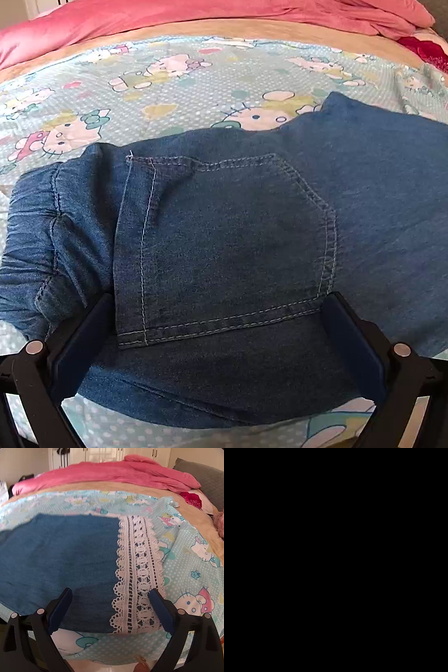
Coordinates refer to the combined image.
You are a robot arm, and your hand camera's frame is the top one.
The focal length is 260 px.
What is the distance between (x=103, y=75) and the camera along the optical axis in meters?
0.30

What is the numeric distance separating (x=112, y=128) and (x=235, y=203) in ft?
0.53

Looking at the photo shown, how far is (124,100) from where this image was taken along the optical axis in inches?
9.67

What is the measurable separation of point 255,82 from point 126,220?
23.2 cm

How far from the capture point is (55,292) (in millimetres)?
91

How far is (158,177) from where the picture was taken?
132 mm

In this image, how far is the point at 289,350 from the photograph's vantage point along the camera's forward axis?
0.10 metres

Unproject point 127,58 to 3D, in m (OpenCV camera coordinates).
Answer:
(-0.156, -0.272, 0.332)

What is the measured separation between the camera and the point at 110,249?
0.11 metres

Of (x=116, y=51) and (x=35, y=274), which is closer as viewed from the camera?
(x=35, y=274)

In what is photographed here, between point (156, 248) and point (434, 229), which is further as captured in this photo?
point (434, 229)

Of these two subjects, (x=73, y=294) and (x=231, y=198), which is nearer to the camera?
(x=73, y=294)

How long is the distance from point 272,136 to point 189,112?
94mm

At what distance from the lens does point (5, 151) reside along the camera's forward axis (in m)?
0.20

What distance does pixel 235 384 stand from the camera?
9.0 centimetres

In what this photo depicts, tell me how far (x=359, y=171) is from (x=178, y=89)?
8.07 inches

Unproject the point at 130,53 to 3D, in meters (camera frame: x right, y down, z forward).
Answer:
(-0.158, -0.293, 0.345)
